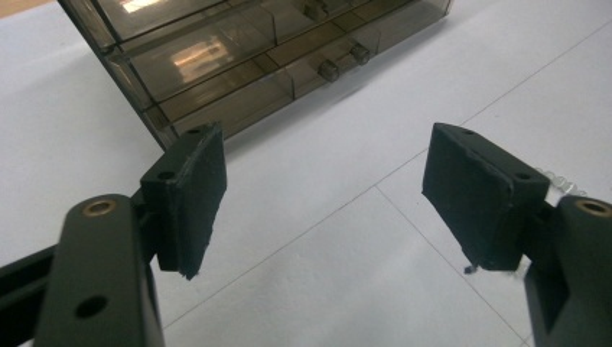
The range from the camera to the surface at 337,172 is 17.3 cm.
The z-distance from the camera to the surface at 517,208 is 7.5 cm.
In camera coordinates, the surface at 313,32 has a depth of 18.1 cm.
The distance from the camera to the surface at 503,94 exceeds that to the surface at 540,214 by 12.5 cm.
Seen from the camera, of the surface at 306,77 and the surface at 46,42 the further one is the surface at 46,42.
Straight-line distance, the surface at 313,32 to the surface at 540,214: 14.9 cm.
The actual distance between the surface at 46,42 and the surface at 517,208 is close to 31.8 cm.
